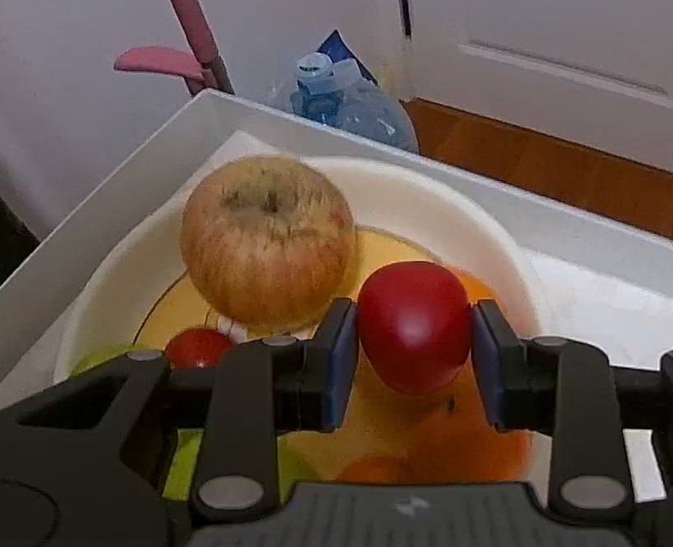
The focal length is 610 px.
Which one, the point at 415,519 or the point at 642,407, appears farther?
the point at 642,407

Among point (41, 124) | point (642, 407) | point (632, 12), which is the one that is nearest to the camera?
point (642, 407)

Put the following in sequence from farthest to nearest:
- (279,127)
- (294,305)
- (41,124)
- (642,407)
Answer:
1. (41,124)
2. (279,127)
3. (294,305)
4. (642,407)

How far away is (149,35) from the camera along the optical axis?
834mm

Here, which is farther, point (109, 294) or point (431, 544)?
point (109, 294)

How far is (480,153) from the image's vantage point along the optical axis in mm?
1357

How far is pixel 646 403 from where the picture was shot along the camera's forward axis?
87 mm

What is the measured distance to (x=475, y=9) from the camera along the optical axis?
1.183 metres

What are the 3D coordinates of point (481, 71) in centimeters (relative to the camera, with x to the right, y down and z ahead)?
(32.5, -45.1, 130.8)

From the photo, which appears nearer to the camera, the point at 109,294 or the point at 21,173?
the point at 109,294

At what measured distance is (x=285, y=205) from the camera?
23.6cm

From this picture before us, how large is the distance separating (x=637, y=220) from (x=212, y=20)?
36.17 inches

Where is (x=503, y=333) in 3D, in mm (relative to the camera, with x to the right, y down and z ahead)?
(31, 12, 115)

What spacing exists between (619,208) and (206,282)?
1.167 m

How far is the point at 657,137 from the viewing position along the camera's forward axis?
1169 mm

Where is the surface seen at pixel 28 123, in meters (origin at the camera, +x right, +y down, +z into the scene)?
(-0.409, -0.178, 0.722)

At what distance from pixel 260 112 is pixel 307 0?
89.9 cm

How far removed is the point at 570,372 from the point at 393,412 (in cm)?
14.5

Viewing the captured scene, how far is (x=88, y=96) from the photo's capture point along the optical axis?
0.787 metres

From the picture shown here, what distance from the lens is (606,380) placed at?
84mm

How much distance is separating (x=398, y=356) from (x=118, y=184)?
0.221 m

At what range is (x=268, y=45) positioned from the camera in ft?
3.514

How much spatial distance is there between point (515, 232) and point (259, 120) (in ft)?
0.485
